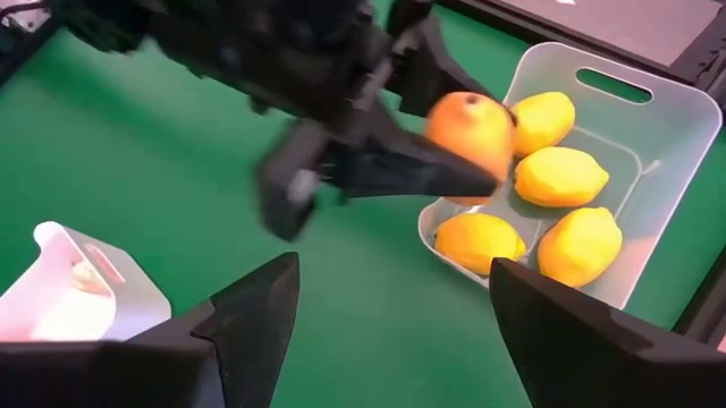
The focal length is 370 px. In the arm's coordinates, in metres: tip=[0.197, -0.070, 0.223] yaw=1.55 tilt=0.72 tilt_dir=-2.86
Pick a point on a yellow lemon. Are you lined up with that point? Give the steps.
Yellow lemon: at (478, 238)
Where the gripper would land if lowered vertically: (446, 307)
Gap right in the picture ~ 0.030 m
Gap up in the picture ~ 0.048 m
Picture right, in the arm's axes = (cos(yaw), sin(yaw)) = (cos(1.55), sin(1.55)) = (0.021, 1.000)
Picture up, in the arm's axes = (-sin(yaw), cos(yaw)) = (-1.000, 0.021)
Move = gap right * picture right + gap up * picture up = 0.030 * (0.021, 1.000) + 0.048 * (-1.000, 0.021) = (-0.047, 0.031) m
New position = tip + move = (0.197, -0.070) + (-0.047, 0.031) = (0.150, -0.039) m
Distance to move = sqrt((-0.047)**2 + 0.031**2) = 0.056 m
Lined up (within 0.02 m)? 0.056 >= 0.02, so no
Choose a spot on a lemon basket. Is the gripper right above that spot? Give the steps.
Lemon basket: at (649, 137)
Where the gripper would land if lowered vertically: (446, 307)
Gap right in the picture ~ 0.173 m
Gap up in the picture ~ 0.130 m
Picture right, in the arm's axes = (cos(yaw), sin(yaw)) = (cos(1.55), sin(1.55)) = (0.021, 1.000)
Picture up, in the arm's axes = (-sin(yaw), cos(yaw)) = (-1.000, 0.021)
Move = gap right * picture right + gap up * picture up = 0.173 * (0.021, 1.000) + 0.130 * (-1.000, 0.021) = (-0.126, 0.176) m
New position = tip + move = (0.197, -0.070) + (-0.126, 0.176) = (0.071, 0.106) m
Distance to move = sqrt((-0.126)**2 + 0.176**2) = 0.216 m
Lined up (within 0.02 m)? 0.216 >= 0.02, so no
